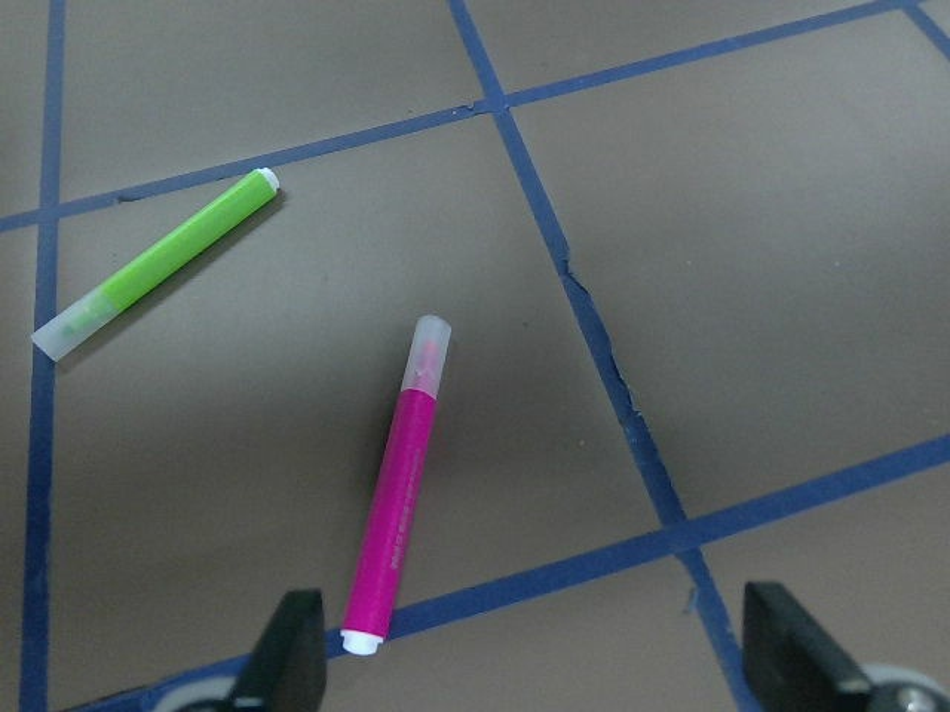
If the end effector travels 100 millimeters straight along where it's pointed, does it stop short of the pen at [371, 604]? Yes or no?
no
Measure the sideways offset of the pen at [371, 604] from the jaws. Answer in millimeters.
49 left
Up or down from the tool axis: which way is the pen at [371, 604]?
down
